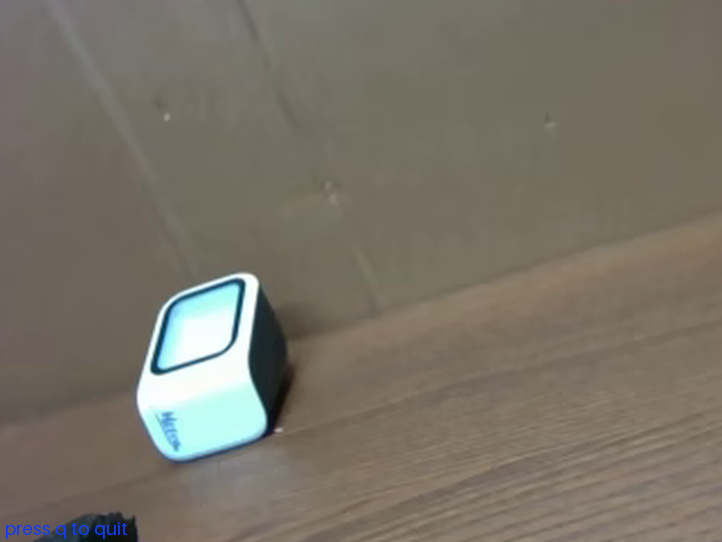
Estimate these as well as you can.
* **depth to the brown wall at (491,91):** 56.7 centimetres
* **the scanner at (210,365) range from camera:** 53.9 centimetres
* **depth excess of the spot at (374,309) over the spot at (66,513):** 10.1 centimetres
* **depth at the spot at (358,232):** 63.7 centimetres
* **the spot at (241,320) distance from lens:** 56.3 centimetres
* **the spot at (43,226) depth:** 69.2 centimetres
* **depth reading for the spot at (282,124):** 61.1 centimetres
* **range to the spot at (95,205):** 67.3 centimetres
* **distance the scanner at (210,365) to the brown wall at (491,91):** 29.5 centimetres
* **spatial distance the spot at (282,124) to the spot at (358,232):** 10.8 centimetres
